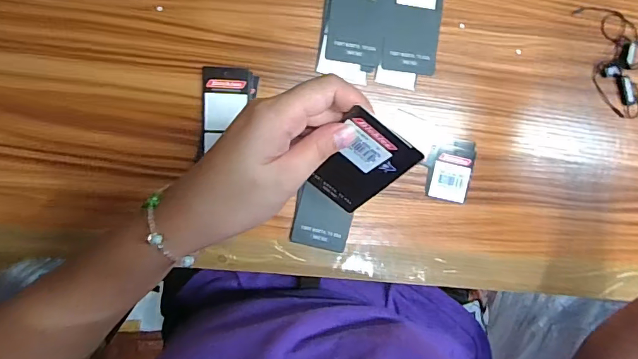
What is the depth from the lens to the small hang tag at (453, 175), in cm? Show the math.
Opposite edges: (456, 139), (456, 203)
Actual size across the view ≈ 5.8 cm
Apparent size = 203 - 139 = 64 px
Focal length ≈ 430 px
Distance = focal length · actual size / apparent size = 430 · 5.8 / 64 = 39.0 cm
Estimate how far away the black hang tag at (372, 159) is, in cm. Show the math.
Opposite edges: (389, 128), (333, 201)
Actual size across the view ≈ 6.1 cm
Apparent size = √((389 - 333)² + (201 - 128)²) = 92 px
Distance = focal length · actual size / apparent size = 430 · 6.1 / 92 = 28.5 cm
